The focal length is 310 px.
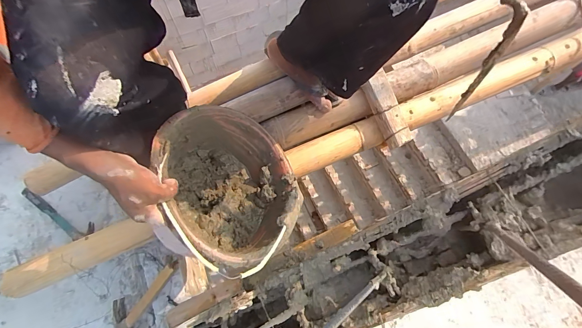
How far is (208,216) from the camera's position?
0.588 metres

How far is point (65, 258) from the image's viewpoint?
2.442 feet

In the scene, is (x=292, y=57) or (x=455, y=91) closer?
(x=292, y=57)

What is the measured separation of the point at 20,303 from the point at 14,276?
22.1cm

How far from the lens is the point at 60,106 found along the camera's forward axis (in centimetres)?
30.9

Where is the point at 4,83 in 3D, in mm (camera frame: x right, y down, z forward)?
(-308, -86, 333)

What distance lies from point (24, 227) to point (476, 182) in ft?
3.679

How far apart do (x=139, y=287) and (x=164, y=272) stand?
174 millimetres

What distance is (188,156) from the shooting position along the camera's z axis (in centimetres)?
61.8

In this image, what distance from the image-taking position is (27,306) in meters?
0.820

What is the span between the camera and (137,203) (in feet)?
1.338

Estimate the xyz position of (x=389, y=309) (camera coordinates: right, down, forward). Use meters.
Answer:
(0.145, 0.212, 0.453)

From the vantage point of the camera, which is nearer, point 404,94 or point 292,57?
point 292,57

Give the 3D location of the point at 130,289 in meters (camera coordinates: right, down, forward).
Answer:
(-0.424, 0.330, 0.816)

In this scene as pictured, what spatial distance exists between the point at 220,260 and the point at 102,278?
57.4cm

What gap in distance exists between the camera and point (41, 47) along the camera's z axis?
0.290 metres

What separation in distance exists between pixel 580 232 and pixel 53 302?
1.101m

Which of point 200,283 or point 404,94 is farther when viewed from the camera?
point 200,283

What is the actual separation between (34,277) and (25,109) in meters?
0.559

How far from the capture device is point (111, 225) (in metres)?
0.873

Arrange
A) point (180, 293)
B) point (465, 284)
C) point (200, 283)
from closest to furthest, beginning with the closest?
1. point (465, 284)
2. point (180, 293)
3. point (200, 283)

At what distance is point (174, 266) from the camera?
707mm

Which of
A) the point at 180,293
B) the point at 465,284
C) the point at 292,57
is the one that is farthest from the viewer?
the point at 180,293
